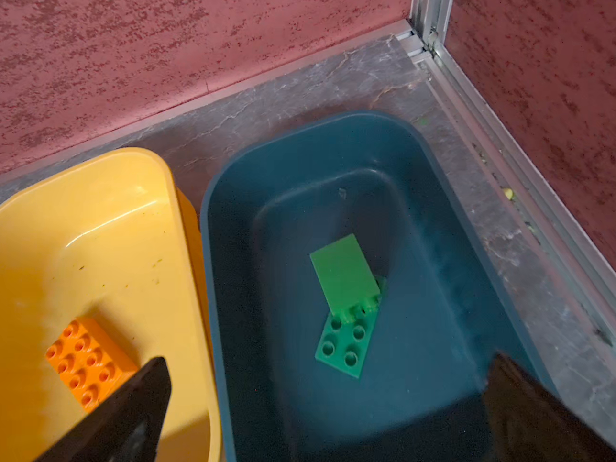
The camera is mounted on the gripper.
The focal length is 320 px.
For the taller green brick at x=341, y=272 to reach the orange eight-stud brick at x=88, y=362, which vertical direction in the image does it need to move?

down

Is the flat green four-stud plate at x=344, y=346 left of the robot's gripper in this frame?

No

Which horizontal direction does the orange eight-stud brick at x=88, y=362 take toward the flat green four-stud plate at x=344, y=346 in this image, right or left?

right

